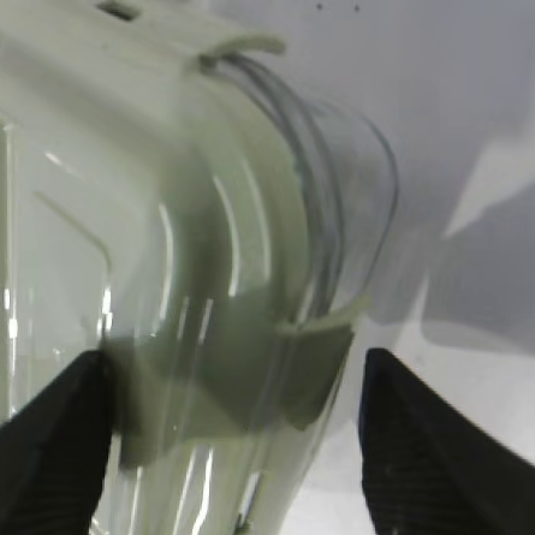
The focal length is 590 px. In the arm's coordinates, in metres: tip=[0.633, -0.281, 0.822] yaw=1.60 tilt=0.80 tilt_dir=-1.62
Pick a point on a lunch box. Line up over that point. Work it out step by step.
Lunch box: at (141, 217)
Spot straight below the gripper: (232, 390)
Gap right in the picture ~ -0.002 m
Gap up in the picture ~ 0.040 m
Picture right, in the arm's axes = (cos(yaw), sin(yaw)) = (cos(1.60), sin(1.60)) = (-0.029, 1.000)
Picture up, in the arm's axes = (-sin(yaw), cos(yaw)) = (-1.000, -0.029)
Move = gap right * picture right + gap up * picture up = -0.002 * (-0.029, 1.000) + 0.040 * (-1.000, -0.029) = (-0.040, -0.003) m
New position = tip + move = (0.633, -0.281) + (-0.040, -0.003) = (0.593, -0.284) m
Length of the move = sqrt((-0.040)**2 + (-0.003)**2) = 0.040 m
Lined up to begin with (within 0.02 m)? 0.040 >= 0.02, so no
